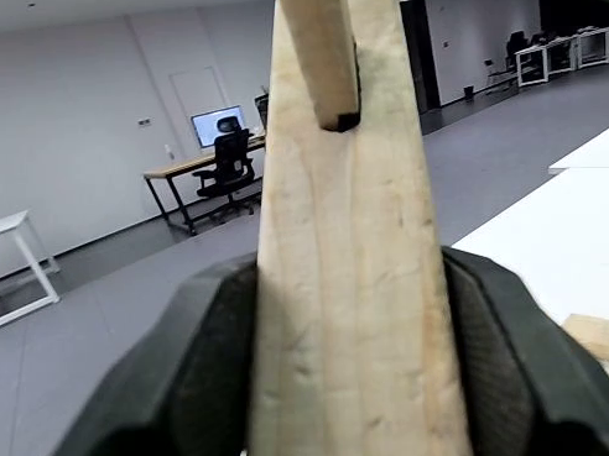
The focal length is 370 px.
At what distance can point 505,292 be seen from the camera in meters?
0.064

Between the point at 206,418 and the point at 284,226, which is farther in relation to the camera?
the point at 284,226

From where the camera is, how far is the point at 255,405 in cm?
7.2

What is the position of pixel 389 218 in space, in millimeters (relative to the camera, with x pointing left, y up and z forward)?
(-19, 2, 81)

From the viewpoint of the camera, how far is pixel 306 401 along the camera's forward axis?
70 mm

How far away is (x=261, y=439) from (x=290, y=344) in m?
0.018

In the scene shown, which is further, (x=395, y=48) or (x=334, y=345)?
(x=395, y=48)

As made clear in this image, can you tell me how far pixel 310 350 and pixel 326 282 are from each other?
0.014 m

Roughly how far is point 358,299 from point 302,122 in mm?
47

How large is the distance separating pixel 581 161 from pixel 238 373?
0.930 m

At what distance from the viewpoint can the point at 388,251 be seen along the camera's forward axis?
0.078 m

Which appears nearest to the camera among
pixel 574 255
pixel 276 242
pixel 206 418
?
pixel 206 418

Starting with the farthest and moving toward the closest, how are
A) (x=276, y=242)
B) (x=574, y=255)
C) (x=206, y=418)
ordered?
(x=574, y=255), (x=276, y=242), (x=206, y=418)

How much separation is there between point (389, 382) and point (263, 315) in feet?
0.094

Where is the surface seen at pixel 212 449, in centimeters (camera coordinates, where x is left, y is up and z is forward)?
(1.5, -3.6, 6.1)

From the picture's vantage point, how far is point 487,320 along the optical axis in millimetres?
61

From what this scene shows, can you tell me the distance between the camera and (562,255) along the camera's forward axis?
47.4 cm

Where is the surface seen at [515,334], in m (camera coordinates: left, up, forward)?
(-0.033, -0.017, 0.056)

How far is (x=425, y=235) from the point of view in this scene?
0.079m

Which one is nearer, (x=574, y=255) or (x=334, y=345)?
(x=334, y=345)

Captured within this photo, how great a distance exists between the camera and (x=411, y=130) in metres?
0.090

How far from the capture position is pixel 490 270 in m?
0.071
